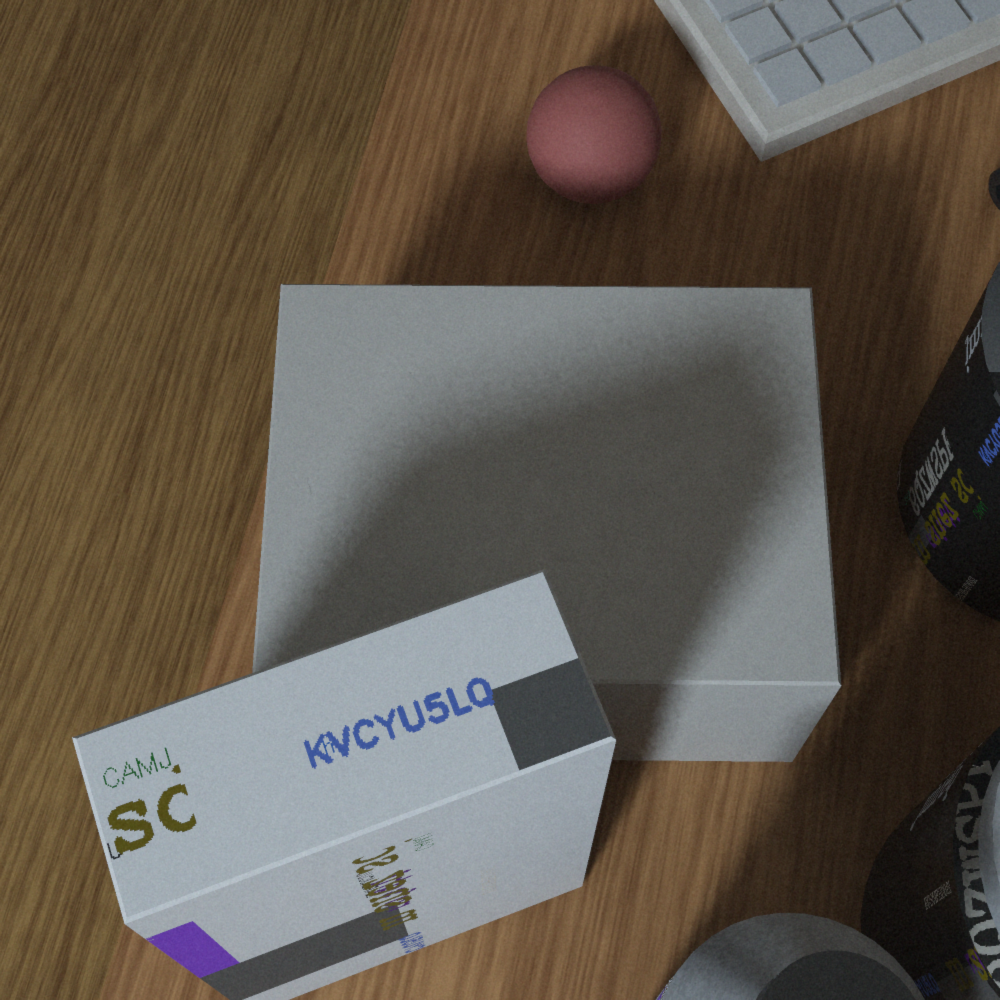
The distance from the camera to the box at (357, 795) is 30.0 centimeters.
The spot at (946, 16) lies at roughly 54.2 centimeters from the camera.
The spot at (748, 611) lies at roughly 39.9 centimeters from the camera.
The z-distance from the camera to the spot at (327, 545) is 40.6 centimeters.
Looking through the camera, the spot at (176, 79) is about 130.4 centimeters away.
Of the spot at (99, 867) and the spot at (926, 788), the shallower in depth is the spot at (926, 788).
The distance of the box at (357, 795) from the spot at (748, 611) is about 13.4 centimeters.
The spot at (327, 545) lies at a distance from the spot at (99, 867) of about 72.3 centimeters.
